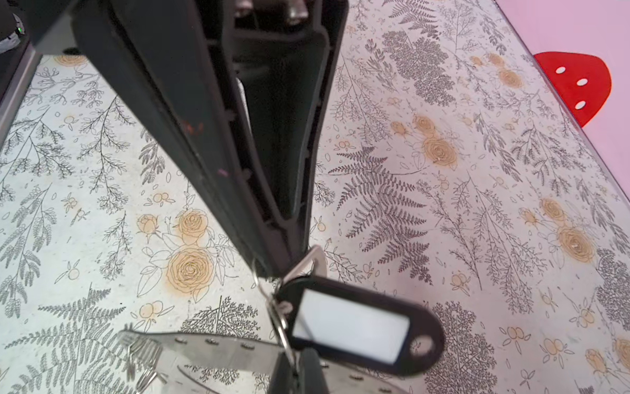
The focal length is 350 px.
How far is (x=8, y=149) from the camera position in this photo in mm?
318

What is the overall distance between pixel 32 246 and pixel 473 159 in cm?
46.5

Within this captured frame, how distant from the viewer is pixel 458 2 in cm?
64.1

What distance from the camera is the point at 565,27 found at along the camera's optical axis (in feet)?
1.88

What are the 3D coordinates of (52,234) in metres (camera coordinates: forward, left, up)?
(0.292, 0.224, -0.029)

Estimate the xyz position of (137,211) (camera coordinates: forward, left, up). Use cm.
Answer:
(31.8, 16.4, -1.2)

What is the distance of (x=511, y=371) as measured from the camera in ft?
1.06

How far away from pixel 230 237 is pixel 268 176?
0.02 metres

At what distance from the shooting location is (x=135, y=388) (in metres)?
0.26

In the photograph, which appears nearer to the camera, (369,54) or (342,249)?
(342,249)

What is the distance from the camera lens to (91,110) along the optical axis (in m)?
0.36

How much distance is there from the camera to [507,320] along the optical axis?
348 millimetres

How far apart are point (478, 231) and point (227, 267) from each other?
0.868 ft

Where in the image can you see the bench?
(74, 192)

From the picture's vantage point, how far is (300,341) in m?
0.10

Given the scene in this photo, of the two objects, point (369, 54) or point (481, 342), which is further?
point (369, 54)

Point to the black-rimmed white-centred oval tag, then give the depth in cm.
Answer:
[350, 326], 9.9 cm

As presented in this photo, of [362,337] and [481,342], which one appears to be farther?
[481,342]

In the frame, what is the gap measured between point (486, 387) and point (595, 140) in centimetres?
41.6

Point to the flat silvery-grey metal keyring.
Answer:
[216,349]
